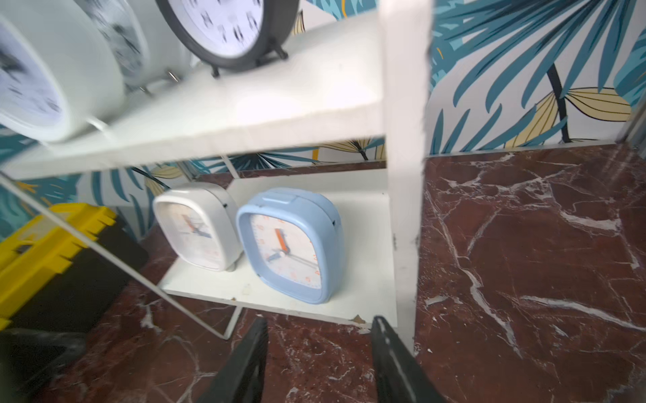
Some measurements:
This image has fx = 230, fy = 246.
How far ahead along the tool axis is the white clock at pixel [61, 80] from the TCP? 8.4 centimeters
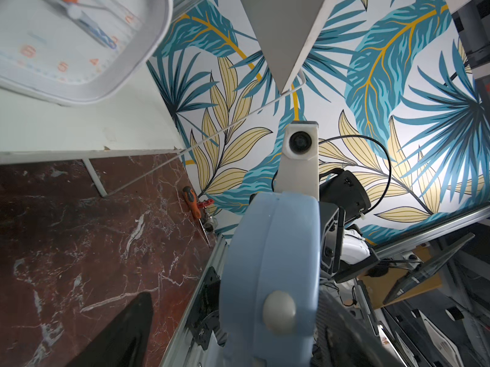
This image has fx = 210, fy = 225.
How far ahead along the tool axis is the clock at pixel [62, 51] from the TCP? 6.3 centimeters
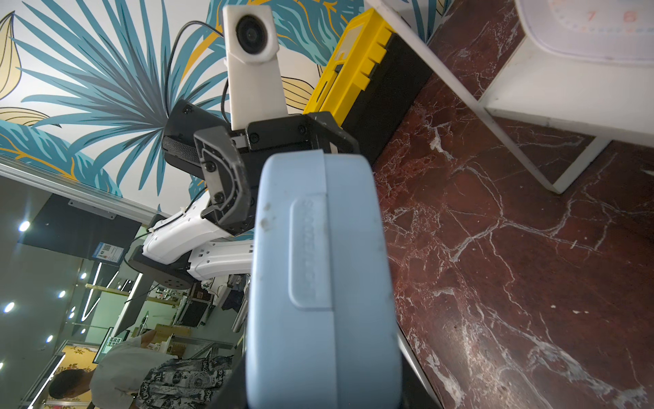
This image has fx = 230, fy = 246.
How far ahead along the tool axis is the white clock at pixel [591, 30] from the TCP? 8.9 centimeters
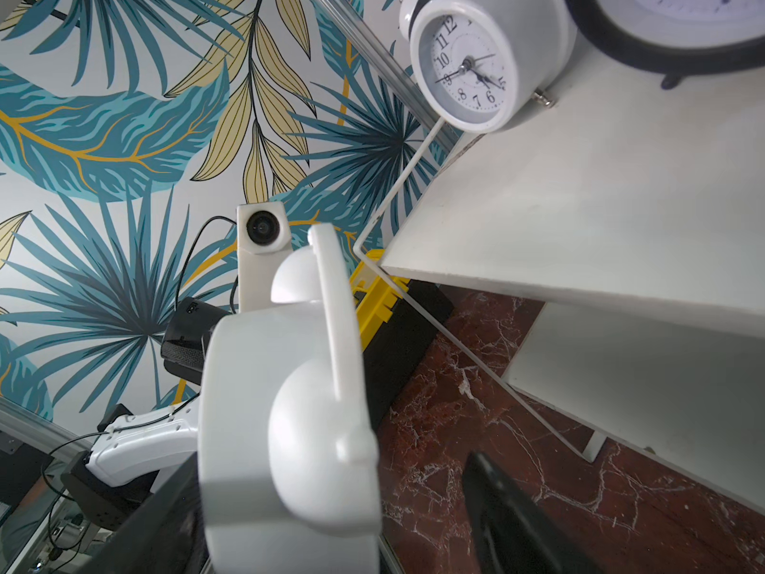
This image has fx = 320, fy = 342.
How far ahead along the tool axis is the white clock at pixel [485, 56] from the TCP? 16.5 centimeters
